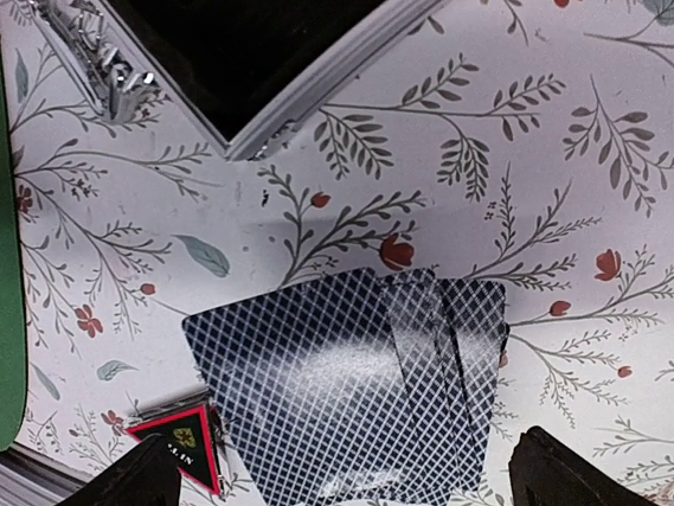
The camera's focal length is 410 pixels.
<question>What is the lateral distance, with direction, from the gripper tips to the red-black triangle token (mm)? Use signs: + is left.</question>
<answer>+72</answer>
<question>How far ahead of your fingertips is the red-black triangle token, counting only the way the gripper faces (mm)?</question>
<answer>53</answer>
